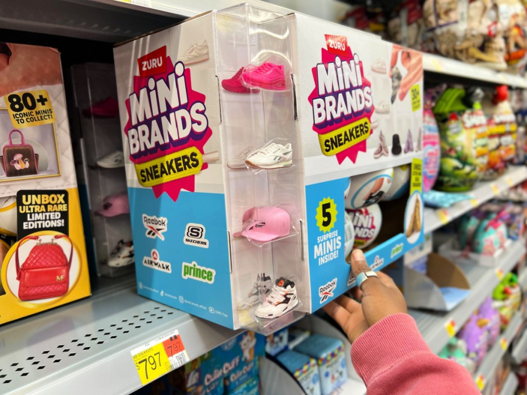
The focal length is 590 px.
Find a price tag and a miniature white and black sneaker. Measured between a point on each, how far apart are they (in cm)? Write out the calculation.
Price tag: at (159, 356), depth: about 54.9 cm
Miniature white and black sneaker: at (271, 156), depth: about 53.1 cm
Gap in the image plane: about 21.0 cm
Depth gap = 54.9 - 53.1 = 1.8 cm
Straight-line distance = sqrt(gap in the image plane^2 + depth gap^2) = sqrt(21.0^2 + 1.8^2) = 21.1 cm
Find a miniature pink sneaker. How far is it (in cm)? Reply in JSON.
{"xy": [265, 77], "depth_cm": 52.7}
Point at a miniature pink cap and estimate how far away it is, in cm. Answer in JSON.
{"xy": [265, 223], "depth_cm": 54.3}
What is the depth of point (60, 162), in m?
0.61
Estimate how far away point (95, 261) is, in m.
0.72
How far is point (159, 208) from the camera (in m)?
0.60
